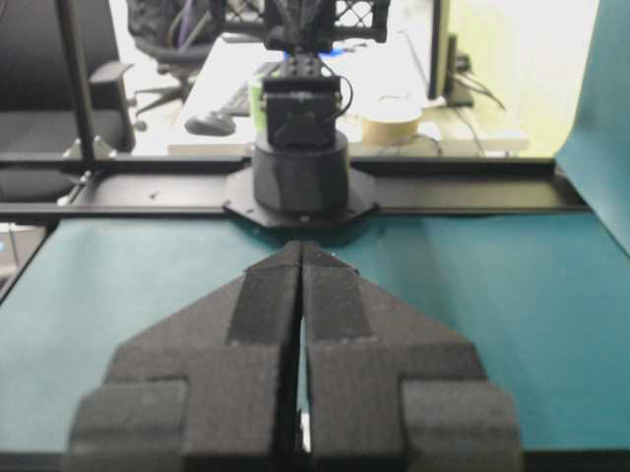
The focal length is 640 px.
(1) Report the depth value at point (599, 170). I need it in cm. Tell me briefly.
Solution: Looks like 65.1 cm.
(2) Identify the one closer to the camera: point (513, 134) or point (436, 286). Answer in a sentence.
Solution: I'd say point (436, 286).
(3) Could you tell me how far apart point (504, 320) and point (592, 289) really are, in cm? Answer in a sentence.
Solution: The distance is about 9.9 cm.
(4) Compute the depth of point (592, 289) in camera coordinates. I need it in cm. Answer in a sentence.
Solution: I'd estimate 55.2 cm.
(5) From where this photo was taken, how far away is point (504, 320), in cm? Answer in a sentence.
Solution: That's 51.2 cm.
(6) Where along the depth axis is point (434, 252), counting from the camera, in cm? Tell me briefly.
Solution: Around 60.3 cm.
